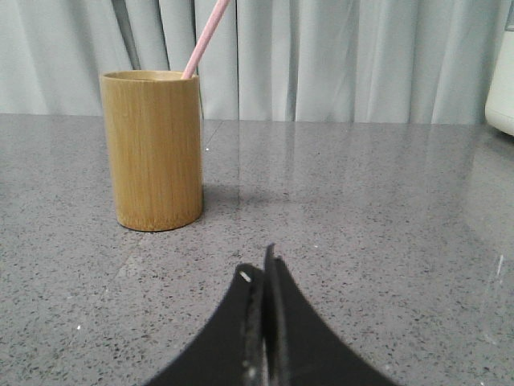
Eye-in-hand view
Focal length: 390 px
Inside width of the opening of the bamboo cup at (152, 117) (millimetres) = 74
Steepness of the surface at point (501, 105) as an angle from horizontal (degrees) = 85
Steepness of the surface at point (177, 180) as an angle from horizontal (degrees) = 89
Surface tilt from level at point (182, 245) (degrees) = 0
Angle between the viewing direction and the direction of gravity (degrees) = 67
